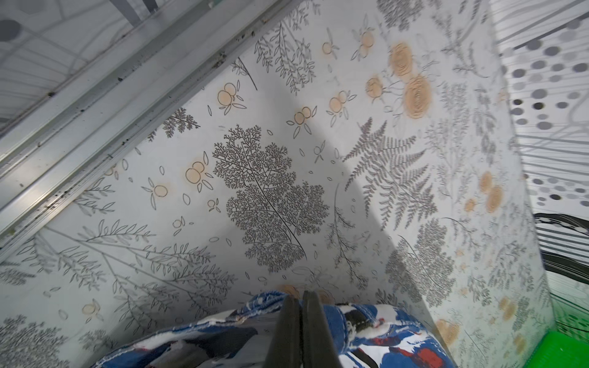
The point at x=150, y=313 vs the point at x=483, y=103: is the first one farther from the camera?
No.
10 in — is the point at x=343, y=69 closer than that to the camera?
Yes.
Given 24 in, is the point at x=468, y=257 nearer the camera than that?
Yes.
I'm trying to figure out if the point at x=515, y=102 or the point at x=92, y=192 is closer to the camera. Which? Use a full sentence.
Checking the point at x=515, y=102 against the point at x=92, y=192, the one with less depth is the point at x=92, y=192.
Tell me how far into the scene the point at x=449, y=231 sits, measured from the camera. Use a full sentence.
Seen from the camera, the point at x=449, y=231 lies at a depth of 11.5 in.
